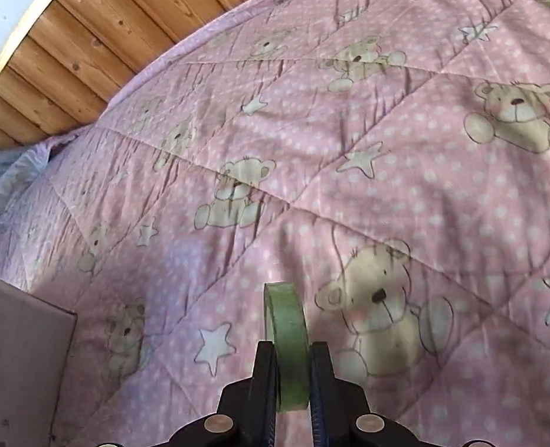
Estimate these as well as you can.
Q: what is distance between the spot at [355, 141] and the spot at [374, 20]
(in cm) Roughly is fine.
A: approximately 14 centimeters
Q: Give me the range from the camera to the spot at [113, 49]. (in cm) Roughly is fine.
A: approximately 47 centimeters
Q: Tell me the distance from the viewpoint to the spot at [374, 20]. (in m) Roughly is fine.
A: approximately 0.26 meters
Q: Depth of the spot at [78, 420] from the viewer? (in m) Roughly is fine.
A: approximately 0.21 meters
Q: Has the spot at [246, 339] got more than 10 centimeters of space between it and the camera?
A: yes
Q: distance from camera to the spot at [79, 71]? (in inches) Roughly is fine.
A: approximately 20 inches
